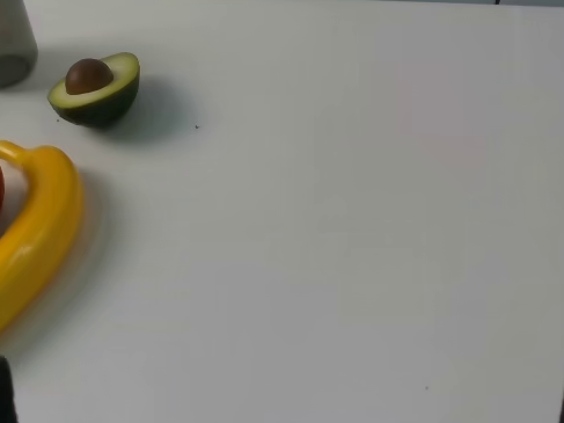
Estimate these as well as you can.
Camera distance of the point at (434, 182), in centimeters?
about 46.9 cm
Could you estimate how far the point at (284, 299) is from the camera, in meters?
about 0.414 m
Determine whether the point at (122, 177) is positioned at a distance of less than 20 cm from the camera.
no
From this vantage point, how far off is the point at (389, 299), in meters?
about 0.411 m
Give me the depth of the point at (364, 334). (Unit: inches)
about 15.6 in
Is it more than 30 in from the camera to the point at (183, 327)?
no
